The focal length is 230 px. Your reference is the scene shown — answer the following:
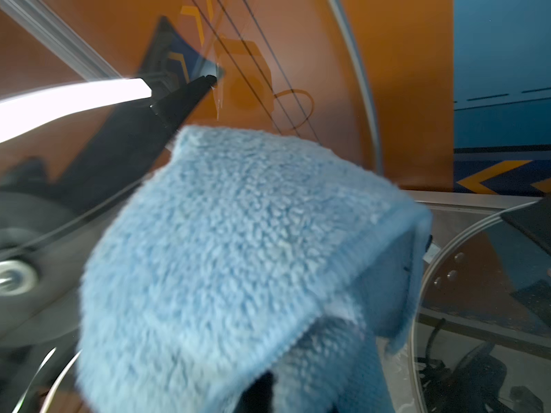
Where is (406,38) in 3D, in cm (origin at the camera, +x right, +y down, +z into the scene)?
(13.8, -16.4, 23.3)

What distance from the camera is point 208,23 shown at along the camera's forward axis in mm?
320

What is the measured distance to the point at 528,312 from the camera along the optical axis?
22.8cm

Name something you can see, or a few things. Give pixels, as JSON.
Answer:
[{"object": "fluffy blue cloth", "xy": [234, 257]}]

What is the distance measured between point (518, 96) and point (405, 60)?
0.122 meters

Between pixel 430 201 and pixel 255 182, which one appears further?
pixel 430 201

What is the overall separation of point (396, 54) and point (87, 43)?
1.888 feet

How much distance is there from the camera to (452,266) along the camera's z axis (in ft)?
0.854

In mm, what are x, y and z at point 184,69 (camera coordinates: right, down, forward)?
(-53, -75, 136)

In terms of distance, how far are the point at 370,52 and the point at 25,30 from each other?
61.5 cm

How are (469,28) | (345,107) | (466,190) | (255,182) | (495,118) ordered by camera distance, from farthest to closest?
(466,190), (345,107), (495,118), (469,28), (255,182)

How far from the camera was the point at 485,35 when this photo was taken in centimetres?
20.4

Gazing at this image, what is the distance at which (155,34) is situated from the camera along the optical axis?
0.417 feet

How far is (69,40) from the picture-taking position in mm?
464

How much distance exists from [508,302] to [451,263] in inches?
2.38

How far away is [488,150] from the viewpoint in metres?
0.295

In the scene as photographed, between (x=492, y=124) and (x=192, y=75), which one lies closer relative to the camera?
(x=192, y=75)

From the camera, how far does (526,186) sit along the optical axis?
311 millimetres
